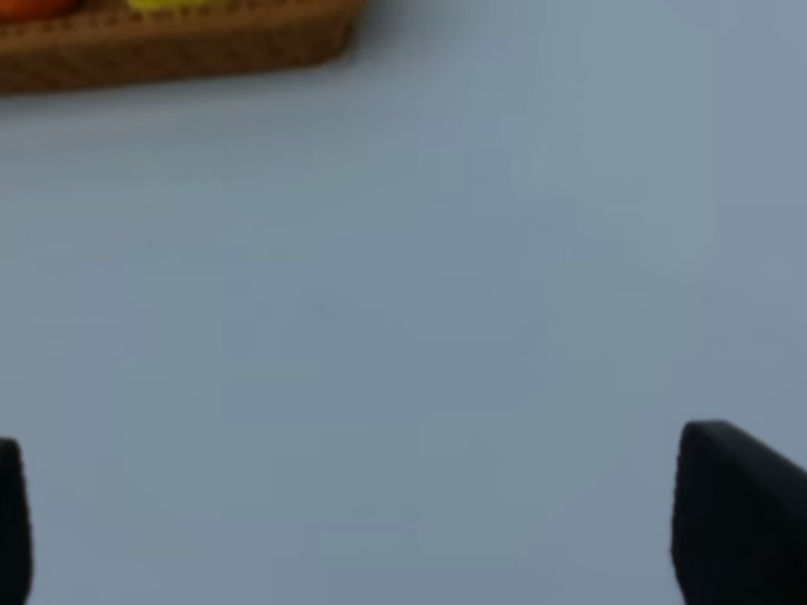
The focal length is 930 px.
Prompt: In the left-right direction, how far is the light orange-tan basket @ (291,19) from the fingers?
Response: 16 millimeters left

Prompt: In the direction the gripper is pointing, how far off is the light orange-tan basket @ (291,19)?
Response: 377 millimeters

